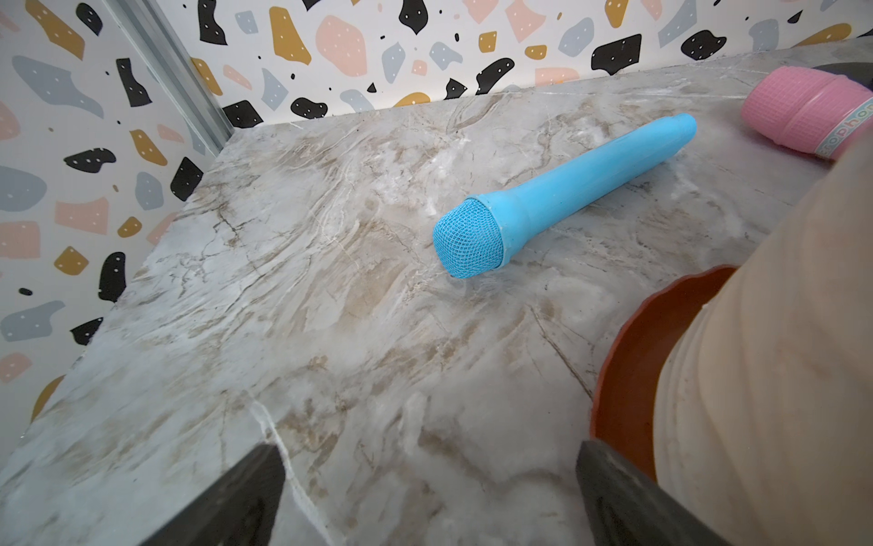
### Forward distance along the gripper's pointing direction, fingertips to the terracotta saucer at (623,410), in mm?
46

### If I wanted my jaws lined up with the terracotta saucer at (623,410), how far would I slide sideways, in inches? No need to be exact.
right 4

